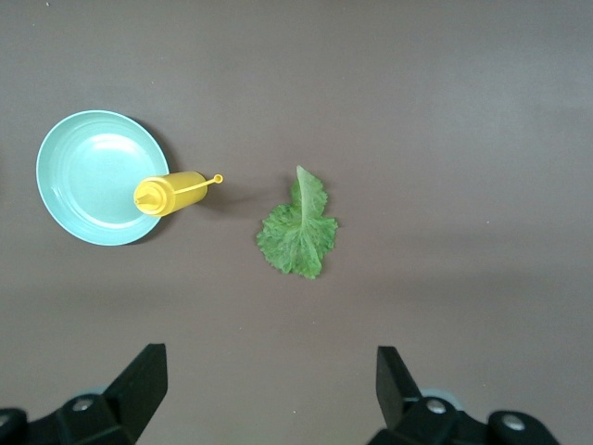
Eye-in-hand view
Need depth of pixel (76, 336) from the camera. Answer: 60.3 centimetres.
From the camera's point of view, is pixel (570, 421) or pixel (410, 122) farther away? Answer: Pixel (570, 421).
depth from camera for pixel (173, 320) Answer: 59.4 centimetres.
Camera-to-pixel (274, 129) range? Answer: 53.1 centimetres.
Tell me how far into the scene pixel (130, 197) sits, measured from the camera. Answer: 54.5 centimetres.
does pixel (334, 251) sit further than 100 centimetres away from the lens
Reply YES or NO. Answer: NO.
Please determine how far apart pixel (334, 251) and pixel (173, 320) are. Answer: 29.1 centimetres.
